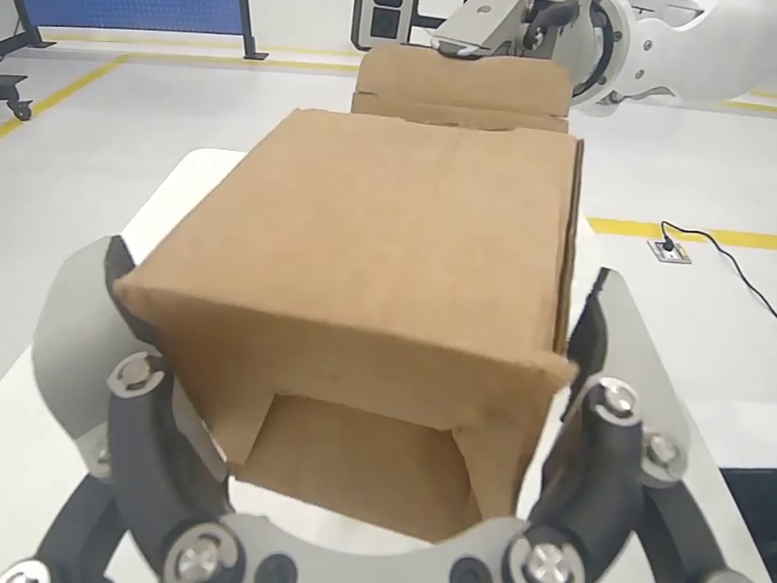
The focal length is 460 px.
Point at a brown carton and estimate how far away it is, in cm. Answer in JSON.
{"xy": [357, 310], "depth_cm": 8.3}
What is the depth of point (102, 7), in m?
2.872
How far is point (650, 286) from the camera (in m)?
1.484
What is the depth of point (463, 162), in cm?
11.7
